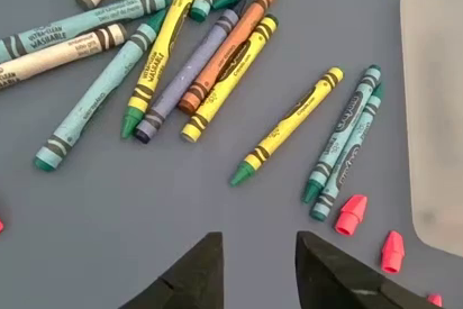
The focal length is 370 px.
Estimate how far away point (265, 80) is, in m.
0.195
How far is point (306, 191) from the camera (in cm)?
20.1
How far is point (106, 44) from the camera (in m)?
0.162
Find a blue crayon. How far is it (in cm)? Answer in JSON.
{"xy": [60, 145], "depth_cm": 15.5}
